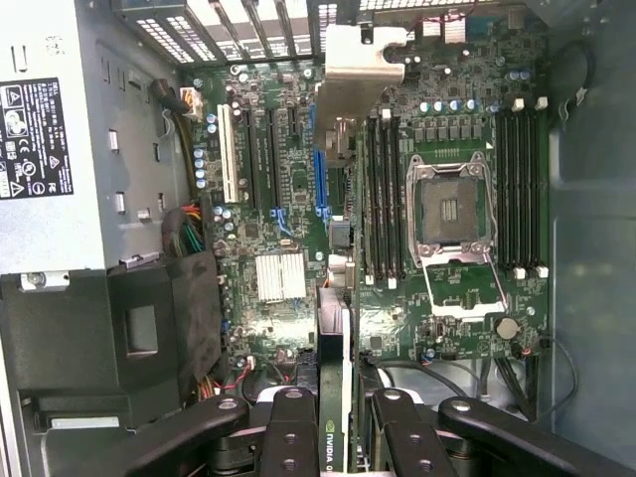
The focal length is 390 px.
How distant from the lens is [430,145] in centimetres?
35.2

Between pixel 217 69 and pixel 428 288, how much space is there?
0.884 feet

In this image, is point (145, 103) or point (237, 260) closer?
point (145, 103)

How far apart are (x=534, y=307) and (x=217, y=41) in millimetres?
362

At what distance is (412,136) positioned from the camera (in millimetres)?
351

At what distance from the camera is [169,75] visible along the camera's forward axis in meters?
0.331

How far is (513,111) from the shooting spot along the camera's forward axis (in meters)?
0.339

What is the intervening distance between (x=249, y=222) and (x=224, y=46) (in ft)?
0.488

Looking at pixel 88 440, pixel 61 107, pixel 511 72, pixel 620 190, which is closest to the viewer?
pixel 61 107

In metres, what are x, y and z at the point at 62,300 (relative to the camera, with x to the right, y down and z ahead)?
(-0.148, 0.034, 0.225)

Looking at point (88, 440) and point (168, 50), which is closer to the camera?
point (88, 440)

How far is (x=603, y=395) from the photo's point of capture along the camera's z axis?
296 millimetres

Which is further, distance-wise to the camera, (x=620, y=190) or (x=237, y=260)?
(x=237, y=260)

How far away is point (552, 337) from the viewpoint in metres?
0.361

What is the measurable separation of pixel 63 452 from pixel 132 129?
0.217 meters

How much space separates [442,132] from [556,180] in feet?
0.360

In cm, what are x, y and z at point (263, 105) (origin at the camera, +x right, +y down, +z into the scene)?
(-4.8, -12.4, 35.3)

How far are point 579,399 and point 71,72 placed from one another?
0.440 meters

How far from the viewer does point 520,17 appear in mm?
316

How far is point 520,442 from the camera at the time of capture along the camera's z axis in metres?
0.086

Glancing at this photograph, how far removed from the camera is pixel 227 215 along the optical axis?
1.170ft

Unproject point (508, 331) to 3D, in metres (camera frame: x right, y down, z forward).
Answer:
(0.179, 0.083, 0.364)

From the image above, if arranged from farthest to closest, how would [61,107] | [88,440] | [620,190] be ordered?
[620,190], [88,440], [61,107]
